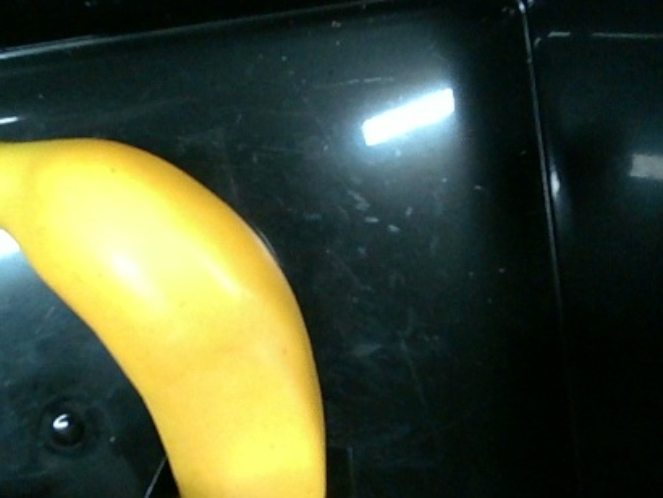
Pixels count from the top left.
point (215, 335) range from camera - 12 cm.
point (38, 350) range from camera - 18 cm.
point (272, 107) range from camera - 18 cm.
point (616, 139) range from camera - 17 cm.
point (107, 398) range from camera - 18 cm.
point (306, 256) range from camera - 18 cm.
